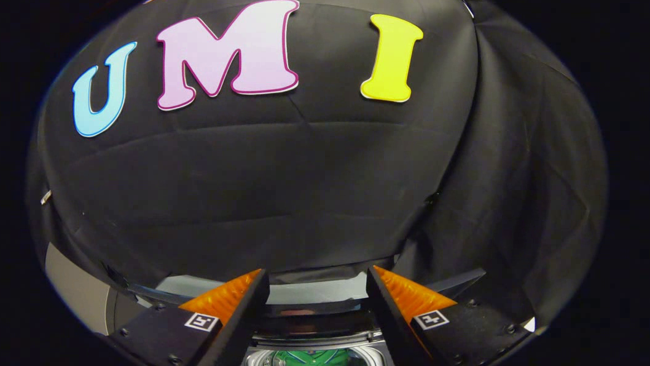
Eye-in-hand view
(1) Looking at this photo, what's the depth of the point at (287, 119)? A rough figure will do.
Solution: Around 473 millimeters.
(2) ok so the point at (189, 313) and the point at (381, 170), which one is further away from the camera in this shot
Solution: The point at (381, 170).
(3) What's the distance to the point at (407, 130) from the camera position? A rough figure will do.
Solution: Around 555 millimeters.
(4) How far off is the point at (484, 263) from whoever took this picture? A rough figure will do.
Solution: Around 507 millimeters.
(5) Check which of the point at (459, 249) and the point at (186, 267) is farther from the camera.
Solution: The point at (186, 267).
